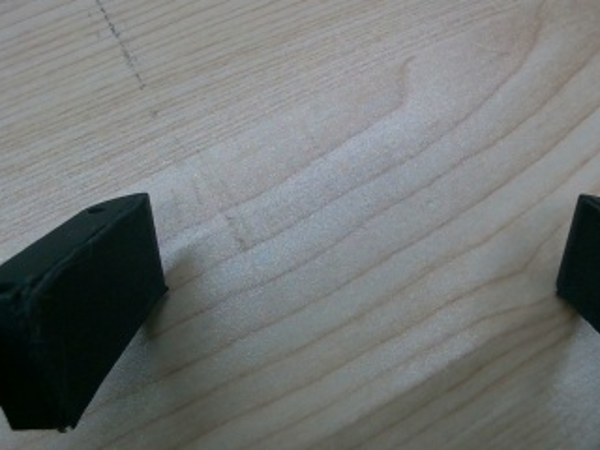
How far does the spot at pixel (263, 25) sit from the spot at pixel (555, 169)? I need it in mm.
Around 99 mm.
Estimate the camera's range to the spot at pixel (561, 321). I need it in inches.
Around 3.6 in.
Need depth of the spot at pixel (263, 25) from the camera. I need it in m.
Around 0.132 m.
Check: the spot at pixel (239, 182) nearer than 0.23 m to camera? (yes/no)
Yes.
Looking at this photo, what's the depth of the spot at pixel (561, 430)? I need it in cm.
Around 8.4 cm.
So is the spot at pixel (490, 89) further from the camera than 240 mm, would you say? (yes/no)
No.
